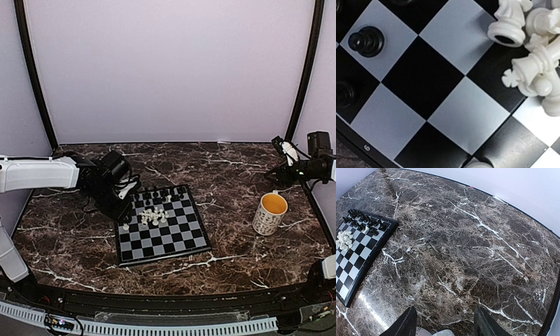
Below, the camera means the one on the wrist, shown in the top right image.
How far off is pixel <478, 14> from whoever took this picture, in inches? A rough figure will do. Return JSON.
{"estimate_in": 5}
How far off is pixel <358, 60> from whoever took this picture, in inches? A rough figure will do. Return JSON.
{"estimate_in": 5}
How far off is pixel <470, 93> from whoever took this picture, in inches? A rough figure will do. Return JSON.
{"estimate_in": 5}
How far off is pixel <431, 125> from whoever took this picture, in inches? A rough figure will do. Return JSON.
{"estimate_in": 5}
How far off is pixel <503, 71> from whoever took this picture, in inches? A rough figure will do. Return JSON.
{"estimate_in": 5}
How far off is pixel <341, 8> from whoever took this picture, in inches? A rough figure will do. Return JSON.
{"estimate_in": 5}
